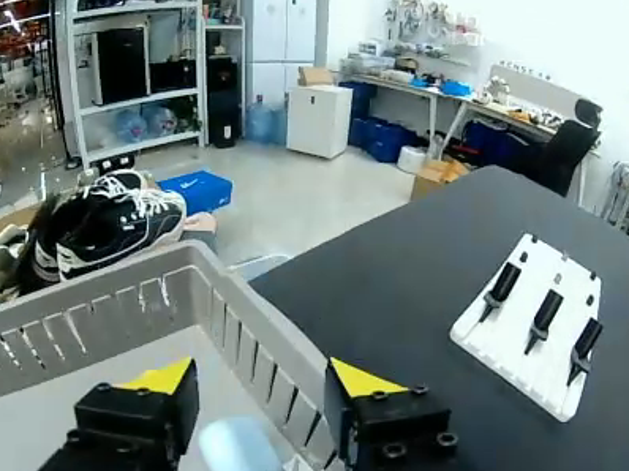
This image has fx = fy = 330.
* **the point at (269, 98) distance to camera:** 3.17 meters
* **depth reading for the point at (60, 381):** 0.19 meters
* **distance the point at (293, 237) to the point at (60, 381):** 1.64 meters
